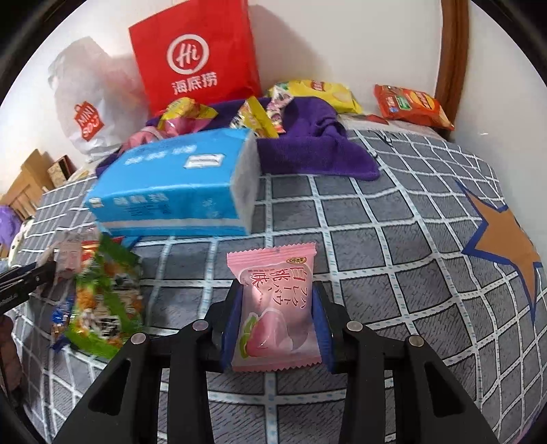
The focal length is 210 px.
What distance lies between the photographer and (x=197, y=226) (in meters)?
0.150

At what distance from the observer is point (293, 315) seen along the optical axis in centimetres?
9.8

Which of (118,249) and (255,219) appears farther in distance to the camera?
(255,219)

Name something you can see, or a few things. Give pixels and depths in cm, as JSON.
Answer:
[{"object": "blue tissue pack", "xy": [171, 191], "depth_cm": 12.2}, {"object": "brighter pink peach sweet packet", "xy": [275, 307], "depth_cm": 9.9}, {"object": "purple towel", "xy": [315, 150], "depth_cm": 18.7}]

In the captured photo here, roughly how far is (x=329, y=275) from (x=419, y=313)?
0.067 meters

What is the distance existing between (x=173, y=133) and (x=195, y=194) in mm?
204

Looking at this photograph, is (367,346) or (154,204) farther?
(154,204)

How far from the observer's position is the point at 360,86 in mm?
379

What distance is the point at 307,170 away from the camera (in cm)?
20.4

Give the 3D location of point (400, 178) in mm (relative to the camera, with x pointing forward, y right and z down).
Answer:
(191, 129, -57)

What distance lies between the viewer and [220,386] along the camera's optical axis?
84 millimetres

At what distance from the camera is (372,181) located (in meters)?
0.192

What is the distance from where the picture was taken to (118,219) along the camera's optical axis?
147mm

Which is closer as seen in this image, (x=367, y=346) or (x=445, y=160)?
(x=367, y=346)

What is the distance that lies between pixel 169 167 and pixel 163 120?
0.679 ft

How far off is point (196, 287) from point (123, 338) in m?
0.062

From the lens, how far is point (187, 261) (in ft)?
0.479

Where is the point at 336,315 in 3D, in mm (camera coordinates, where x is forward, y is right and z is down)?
(82, 25, 35)
